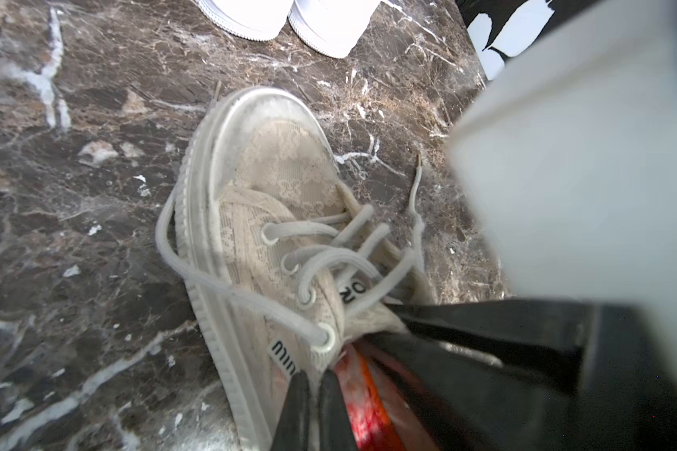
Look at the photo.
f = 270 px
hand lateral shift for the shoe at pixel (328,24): Right by 0.7 inches
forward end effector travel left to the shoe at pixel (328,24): 8.8 inches
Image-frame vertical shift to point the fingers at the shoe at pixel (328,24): Up
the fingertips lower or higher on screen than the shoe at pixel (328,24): Lower
